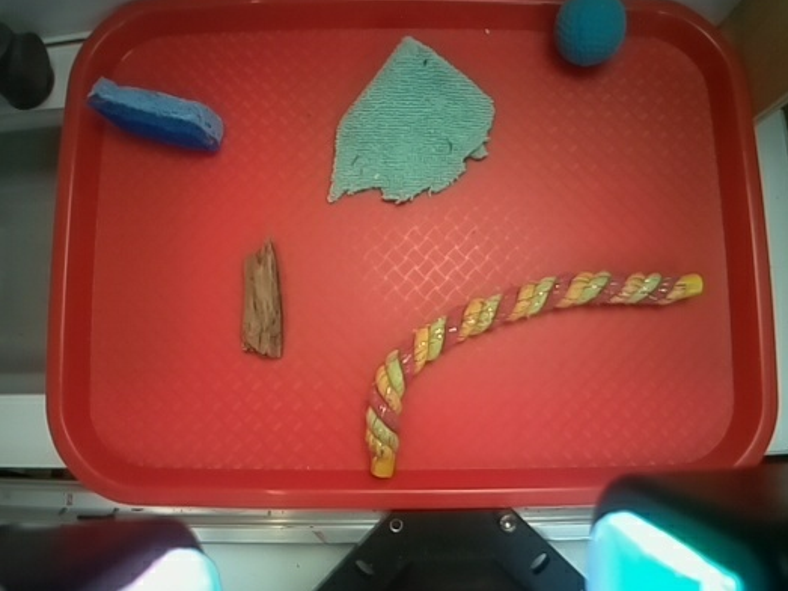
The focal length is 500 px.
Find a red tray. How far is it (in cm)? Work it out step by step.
Location: (401, 481)
Edges: (54, 248), (764, 248)
Size in pixels = 764 − 54 = 710 px
Actual size ≈ 41.5 cm
Depth = focal length × actual size ÷ size in pixels = 500 × 41.5 ÷ 710 = 29.2 cm
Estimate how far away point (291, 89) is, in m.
0.295
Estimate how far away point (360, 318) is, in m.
0.284
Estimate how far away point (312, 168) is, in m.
0.291
